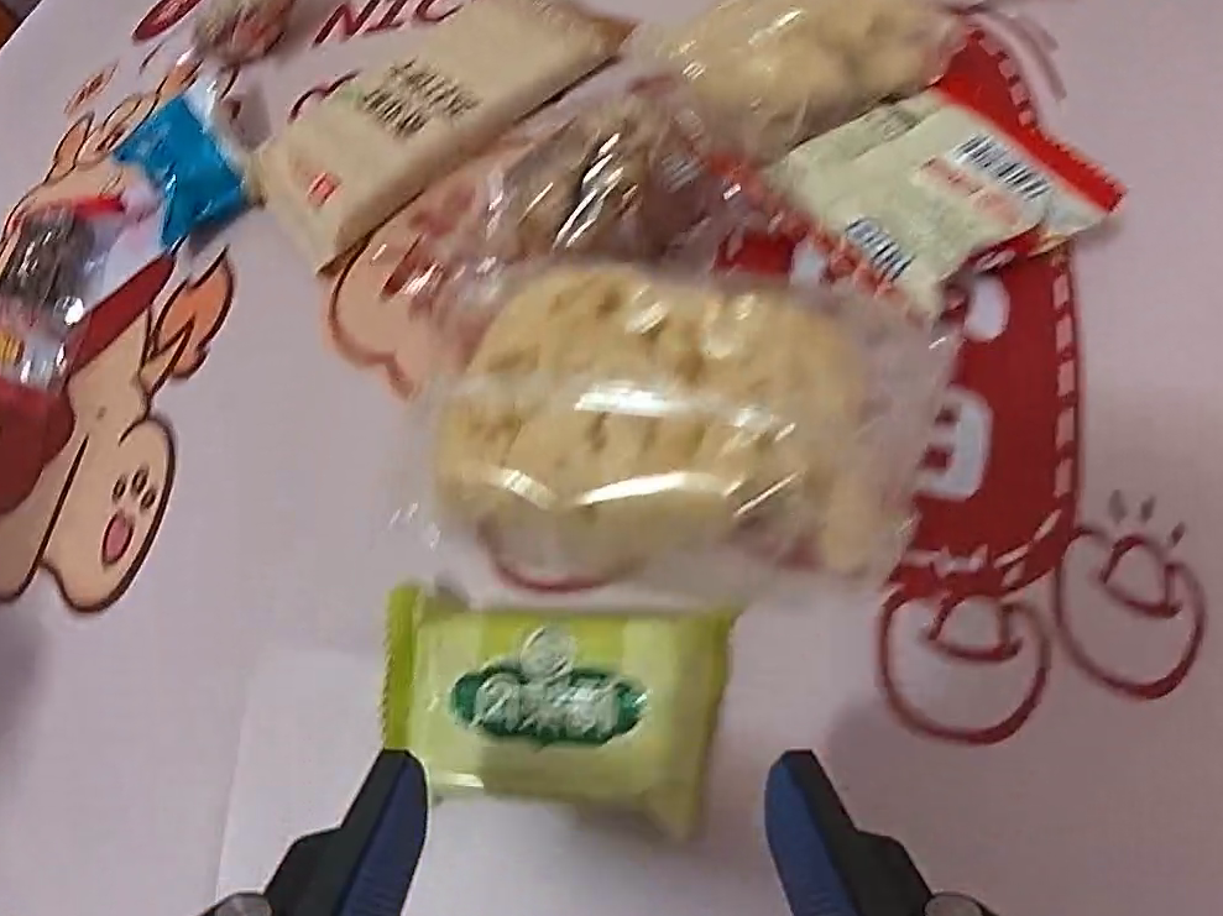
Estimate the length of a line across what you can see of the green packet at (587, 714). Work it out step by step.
Physical span ≈ 6.8 cm
Edges: (383, 697), (715, 726)
Apparent span = √((715 − 383)² + (726 − 697)²) = 333 px
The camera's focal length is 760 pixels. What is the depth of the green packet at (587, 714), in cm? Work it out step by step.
Depth = focal length × physical span / apparent span = 760 × 6.8 / 333 = 15.5 cm
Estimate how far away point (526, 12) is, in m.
0.20
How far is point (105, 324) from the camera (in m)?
0.22
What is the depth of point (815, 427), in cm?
13.2
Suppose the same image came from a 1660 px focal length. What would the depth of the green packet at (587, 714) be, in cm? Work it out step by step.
Depth = focal length × physical span / apparent span = 1660 × 6.8 / 333 = 33.9 cm
